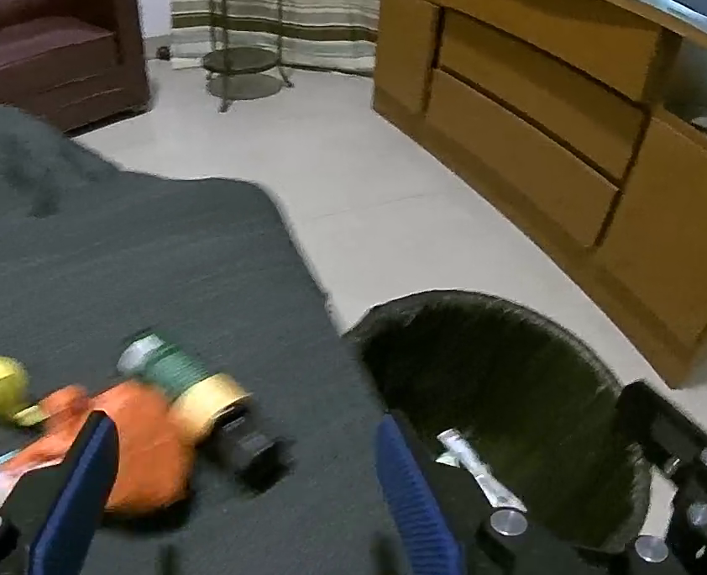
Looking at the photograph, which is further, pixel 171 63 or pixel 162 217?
pixel 171 63

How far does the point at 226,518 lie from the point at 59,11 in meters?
2.006

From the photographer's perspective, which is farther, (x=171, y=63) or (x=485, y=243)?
(x=171, y=63)

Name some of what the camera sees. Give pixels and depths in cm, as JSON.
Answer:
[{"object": "orange wrapper", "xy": [140, 448], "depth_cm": 13.1}, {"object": "bin", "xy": [501, 389], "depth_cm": 42.1}, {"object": "wooden sideboard", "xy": [585, 120], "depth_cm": 99.3}, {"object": "green-yellow can", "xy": [186, 381], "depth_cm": 15.9}]

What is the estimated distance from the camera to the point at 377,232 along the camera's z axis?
1.240 metres

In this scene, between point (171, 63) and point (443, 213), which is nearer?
point (443, 213)

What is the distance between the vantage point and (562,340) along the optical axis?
38.8 cm

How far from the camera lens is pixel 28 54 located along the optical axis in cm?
121.6

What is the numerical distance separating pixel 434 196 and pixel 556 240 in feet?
1.179

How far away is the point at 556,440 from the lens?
379 millimetres

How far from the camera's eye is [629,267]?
3.296 ft

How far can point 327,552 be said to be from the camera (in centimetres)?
14.5

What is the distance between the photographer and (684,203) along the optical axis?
0.829 m

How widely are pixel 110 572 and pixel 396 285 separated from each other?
3.275 feet

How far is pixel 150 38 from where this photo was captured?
76.74 inches

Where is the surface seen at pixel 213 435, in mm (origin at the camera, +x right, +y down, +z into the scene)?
(-42, 46, 151)

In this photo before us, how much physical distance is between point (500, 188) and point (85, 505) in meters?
1.352

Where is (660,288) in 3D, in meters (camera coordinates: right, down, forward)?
(0.643, 0.001, 0.936)
